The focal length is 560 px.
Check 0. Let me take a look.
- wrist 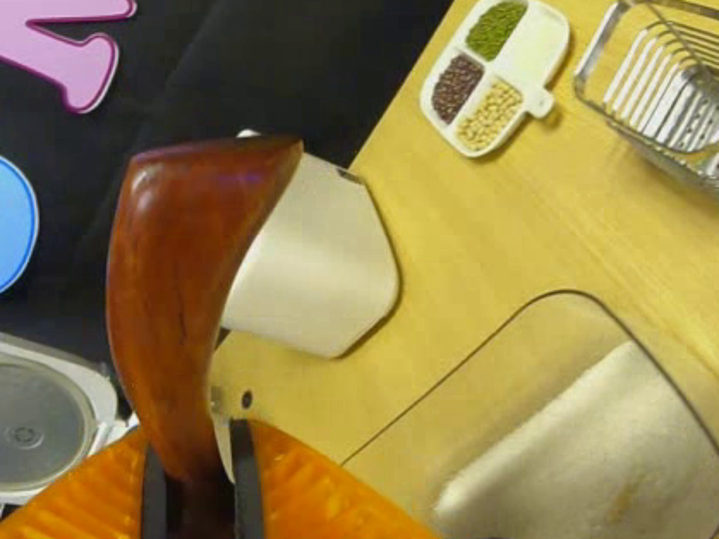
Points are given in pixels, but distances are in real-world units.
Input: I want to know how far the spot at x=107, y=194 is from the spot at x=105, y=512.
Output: Close to 0.700 meters.
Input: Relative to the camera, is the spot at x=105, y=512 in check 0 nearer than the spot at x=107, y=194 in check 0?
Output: Yes
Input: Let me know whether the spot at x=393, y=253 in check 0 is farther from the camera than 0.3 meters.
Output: Yes
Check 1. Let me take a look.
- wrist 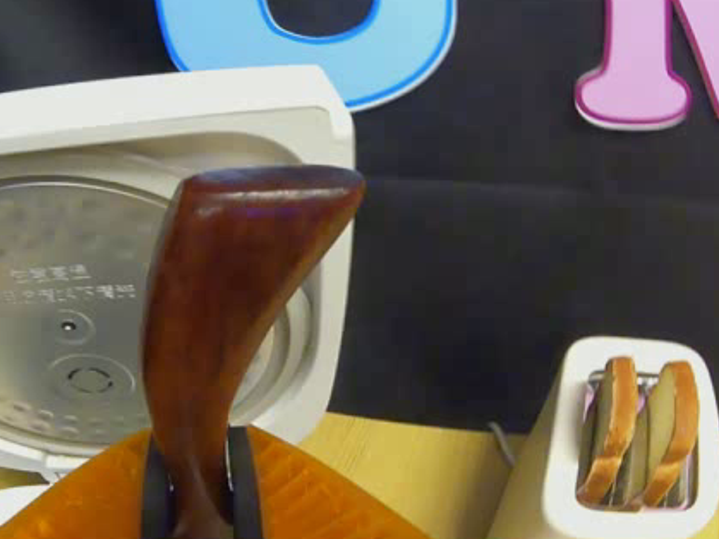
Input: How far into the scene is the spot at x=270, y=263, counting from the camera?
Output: Close to 0.090 meters.
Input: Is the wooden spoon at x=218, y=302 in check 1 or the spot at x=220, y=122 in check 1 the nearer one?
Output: Closer: the wooden spoon at x=218, y=302 in check 1
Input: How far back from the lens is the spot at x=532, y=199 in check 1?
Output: About 0.505 meters from the camera.
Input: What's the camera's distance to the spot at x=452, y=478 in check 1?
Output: Its depth is about 0.476 meters.
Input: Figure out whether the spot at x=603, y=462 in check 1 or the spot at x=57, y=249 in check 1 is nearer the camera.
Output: The spot at x=57, y=249 in check 1 is closer.
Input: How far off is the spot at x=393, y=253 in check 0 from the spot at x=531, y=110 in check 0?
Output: roughly 0.209 meters
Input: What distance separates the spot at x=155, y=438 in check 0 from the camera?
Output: Its depth is about 0.107 meters.
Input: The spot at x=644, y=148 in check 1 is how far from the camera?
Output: It's 0.461 meters away.
